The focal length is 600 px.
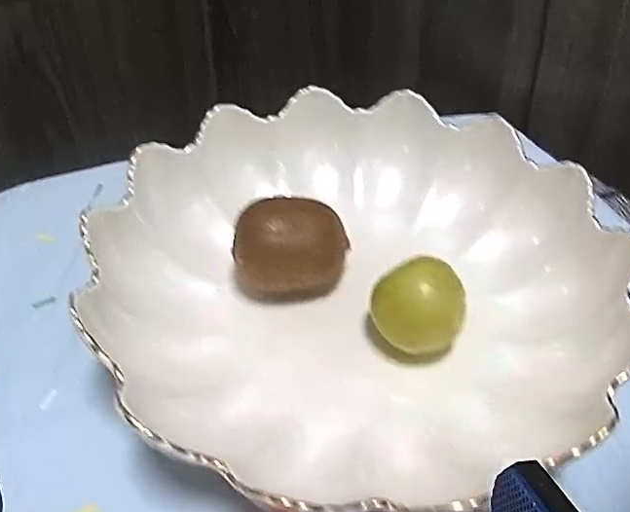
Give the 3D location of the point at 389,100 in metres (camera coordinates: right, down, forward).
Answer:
(0.050, -0.101, 0.380)

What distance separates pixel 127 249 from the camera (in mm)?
300

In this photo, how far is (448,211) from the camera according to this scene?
0.374 metres

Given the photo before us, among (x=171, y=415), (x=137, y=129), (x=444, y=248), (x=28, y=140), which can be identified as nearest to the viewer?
(x=171, y=415)

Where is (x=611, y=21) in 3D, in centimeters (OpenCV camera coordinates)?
(24.2, -18.8, 41.3)

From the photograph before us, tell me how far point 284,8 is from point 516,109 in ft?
0.855

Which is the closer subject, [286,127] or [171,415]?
[171,415]

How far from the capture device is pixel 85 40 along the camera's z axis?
0.531 metres

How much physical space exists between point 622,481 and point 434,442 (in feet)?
0.329

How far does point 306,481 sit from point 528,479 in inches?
6.20

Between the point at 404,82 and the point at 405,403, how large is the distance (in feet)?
1.231

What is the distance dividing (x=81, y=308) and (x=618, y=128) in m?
0.444

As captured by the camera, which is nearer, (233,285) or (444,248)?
(233,285)

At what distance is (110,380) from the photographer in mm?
294

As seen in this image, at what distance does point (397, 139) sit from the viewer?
38.2 cm

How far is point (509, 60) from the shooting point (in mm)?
489

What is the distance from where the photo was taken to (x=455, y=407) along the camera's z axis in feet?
0.916

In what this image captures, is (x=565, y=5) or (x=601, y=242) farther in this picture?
(x=565, y=5)

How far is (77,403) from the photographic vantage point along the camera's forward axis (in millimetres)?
281

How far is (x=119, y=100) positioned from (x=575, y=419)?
0.542 metres

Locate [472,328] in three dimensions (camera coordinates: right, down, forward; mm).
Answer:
(87, 39, 318)

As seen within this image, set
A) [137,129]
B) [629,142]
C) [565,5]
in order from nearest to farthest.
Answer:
[565,5] → [629,142] → [137,129]

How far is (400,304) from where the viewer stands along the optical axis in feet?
0.917
